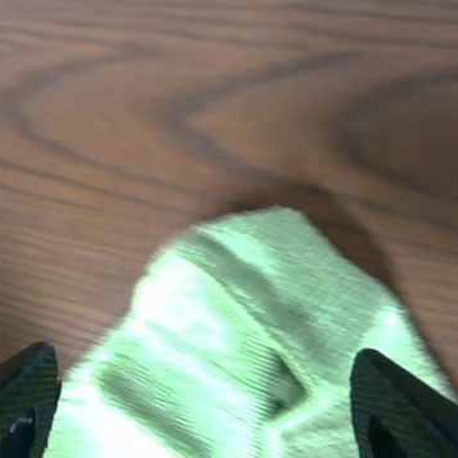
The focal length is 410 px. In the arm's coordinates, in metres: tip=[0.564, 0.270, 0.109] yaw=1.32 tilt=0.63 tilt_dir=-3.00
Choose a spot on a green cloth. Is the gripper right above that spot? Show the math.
Green cloth: at (213, 379)
Where the gripper would land: (253, 340)
Offset right in the picture ≈ -0.019 m
Offset up in the picture ≈ -0.018 m
Picture right, in the arm's axes = (cos(yaw), sin(yaw)) = (cos(1.32), sin(1.32)) = (0.248, 0.969)
Picture up, in the arm's axes = (-sin(yaw), cos(yaw)) = (-0.969, 0.248)
Move = offset right × picture right + offset up × picture up = -0.019 × (0.248, 0.969) + (-0.018) × (-0.969, 0.248) = (0.013, -0.023) m
Target = tip + move = (0.564, 0.270) + (0.013, -0.023) = (0.577, 0.247) m
Distance to move = √(0.013² + (-0.023)²) = 0.026 m
Lined up (within 0.02 m)? 0.026 ≥ 0.02, so no
